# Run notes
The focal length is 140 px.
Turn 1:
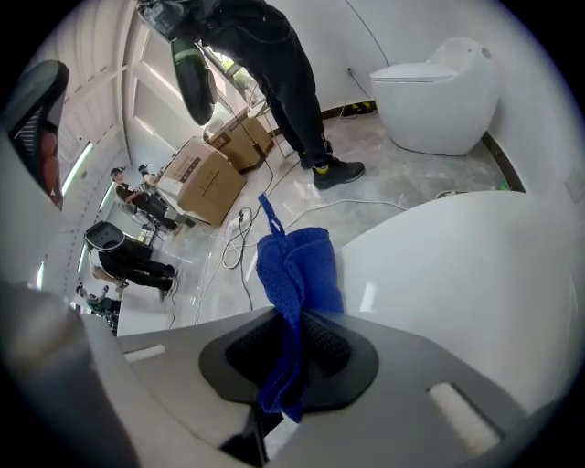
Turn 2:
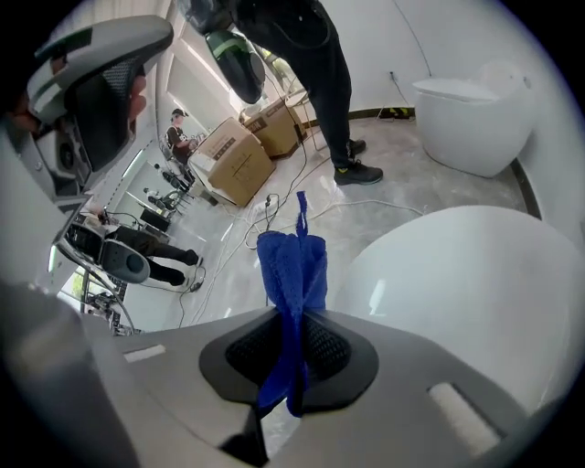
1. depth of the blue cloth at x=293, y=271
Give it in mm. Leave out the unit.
100
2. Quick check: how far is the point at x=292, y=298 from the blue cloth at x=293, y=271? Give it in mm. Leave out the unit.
20
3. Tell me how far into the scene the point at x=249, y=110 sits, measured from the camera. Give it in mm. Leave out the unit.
1016
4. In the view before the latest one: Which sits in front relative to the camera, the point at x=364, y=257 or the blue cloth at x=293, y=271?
blue cloth at x=293, y=271
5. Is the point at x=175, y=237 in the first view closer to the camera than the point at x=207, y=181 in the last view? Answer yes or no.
no
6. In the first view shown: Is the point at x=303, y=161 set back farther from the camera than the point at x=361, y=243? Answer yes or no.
yes
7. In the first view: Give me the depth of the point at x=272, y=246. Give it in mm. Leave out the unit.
106
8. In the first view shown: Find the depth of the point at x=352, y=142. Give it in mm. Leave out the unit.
872
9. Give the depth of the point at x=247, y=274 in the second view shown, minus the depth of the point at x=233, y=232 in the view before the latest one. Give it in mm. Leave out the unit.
-158
